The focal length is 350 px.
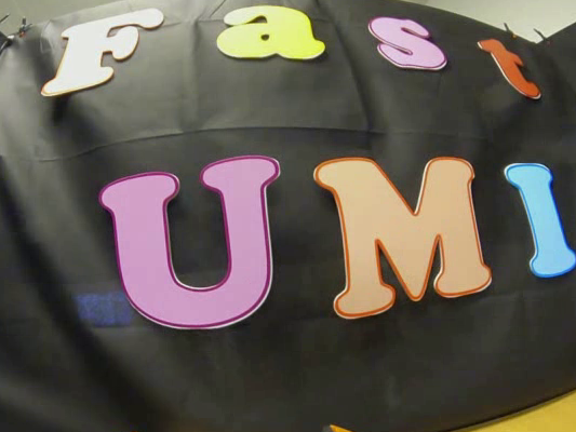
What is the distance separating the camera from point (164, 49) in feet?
2.283

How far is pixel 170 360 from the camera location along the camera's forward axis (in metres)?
0.517

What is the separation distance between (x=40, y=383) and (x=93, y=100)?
0.670 m

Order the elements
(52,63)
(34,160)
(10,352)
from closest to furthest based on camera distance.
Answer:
(10,352) < (34,160) < (52,63)

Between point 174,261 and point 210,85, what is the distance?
41.5 cm

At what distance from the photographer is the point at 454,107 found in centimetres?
70.0

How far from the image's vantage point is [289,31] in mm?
744

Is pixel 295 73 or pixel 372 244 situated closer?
pixel 372 244

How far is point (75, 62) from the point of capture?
669 mm

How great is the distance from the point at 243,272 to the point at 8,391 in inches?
21.09

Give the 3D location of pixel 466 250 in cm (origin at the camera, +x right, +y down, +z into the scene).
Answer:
(34.4, 5.7, 60.2)

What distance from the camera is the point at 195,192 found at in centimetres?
59.0

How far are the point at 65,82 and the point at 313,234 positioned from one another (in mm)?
691

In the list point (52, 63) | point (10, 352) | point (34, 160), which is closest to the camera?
point (10, 352)

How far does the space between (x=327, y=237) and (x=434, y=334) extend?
0.283 metres

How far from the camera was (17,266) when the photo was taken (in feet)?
1.641

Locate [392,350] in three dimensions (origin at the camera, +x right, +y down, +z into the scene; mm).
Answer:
(195, 259, 552)

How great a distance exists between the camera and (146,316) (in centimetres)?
52.3

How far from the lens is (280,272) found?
0.567 m

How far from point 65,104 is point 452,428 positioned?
1.127m

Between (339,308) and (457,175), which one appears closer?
(339,308)

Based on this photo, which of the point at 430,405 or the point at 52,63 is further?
the point at 52,63

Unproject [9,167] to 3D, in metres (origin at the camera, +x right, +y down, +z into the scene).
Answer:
(-0.557, -0.149, 0.540)
